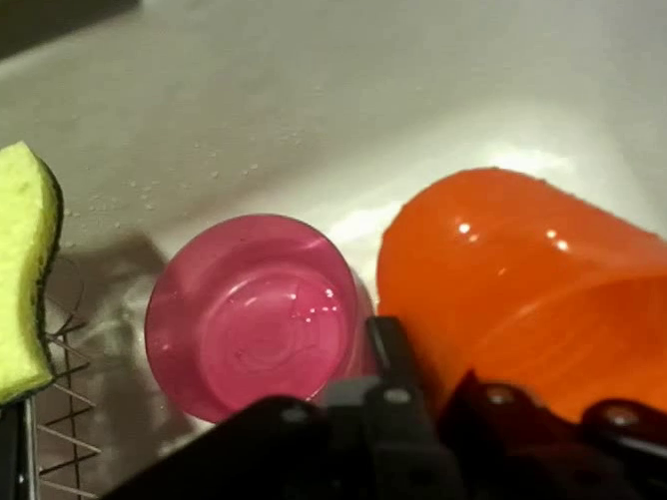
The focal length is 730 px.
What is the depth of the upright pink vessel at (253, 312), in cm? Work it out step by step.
Real size ≈ 12.3 cm
Edges: (145, 341), (360, 284)
Size in the image = sqrt((360 - 145)^2 + (341 - 284)^2) = 222 px
Distance = focal length * real size / size in the image = 730 * 12.3 / 222 = 40.4 cm
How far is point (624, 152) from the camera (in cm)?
37.7
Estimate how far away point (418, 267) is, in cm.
17.0
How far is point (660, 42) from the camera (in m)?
0.31
